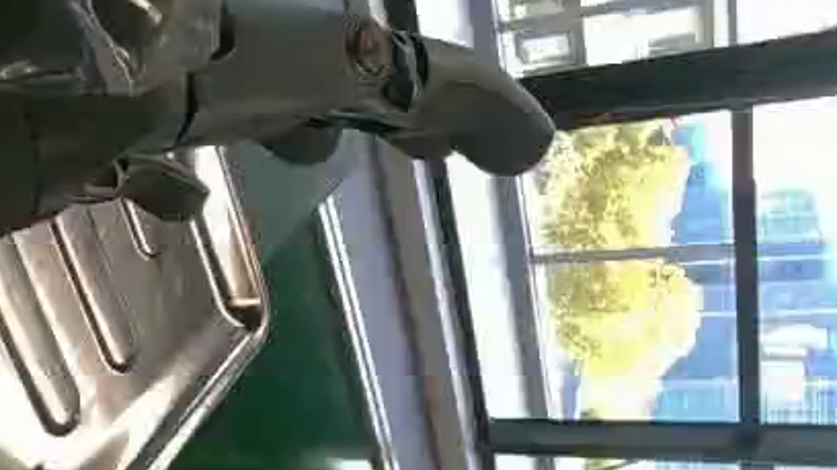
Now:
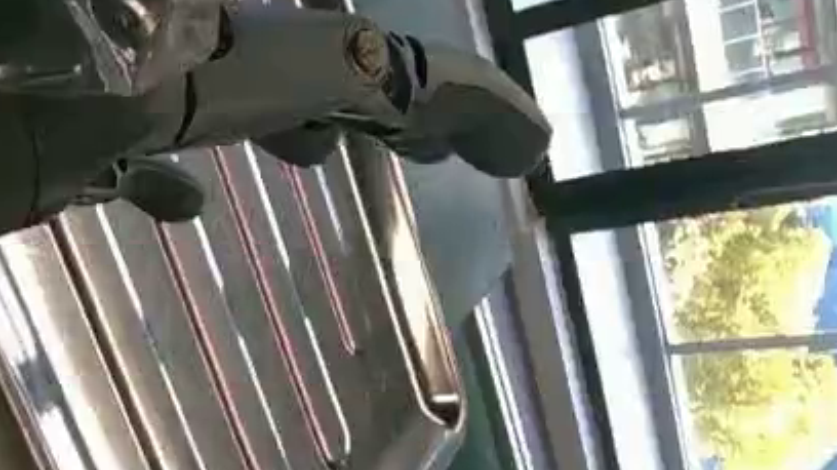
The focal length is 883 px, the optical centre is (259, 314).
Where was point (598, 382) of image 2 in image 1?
[463, 290]
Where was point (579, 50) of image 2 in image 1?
out of view
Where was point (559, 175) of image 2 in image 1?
hidden
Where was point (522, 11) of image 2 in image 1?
out of view
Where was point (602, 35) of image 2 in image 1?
out of view
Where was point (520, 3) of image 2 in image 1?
out of view
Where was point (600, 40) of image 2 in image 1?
out of view
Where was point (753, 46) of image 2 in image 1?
out of view
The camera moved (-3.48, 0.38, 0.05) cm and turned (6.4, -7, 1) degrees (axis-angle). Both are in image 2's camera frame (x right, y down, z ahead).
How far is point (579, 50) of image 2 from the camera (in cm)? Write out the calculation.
Match in image 1: out of view, so can't triangulate
Depth by eye ≈ 224.3 cm
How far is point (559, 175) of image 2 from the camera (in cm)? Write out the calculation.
Match in image 1: hidden, so can't triangulate
Depth by eye ≈ 237.6 cm
